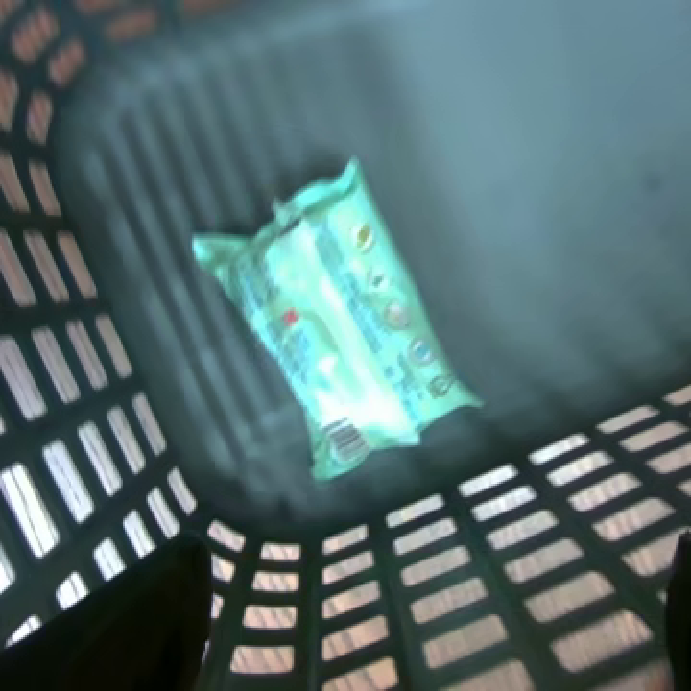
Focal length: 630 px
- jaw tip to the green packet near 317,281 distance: 20.2 centimetres
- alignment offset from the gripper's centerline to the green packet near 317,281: left by 5.2 centimetres, down by 2.4 centimetres
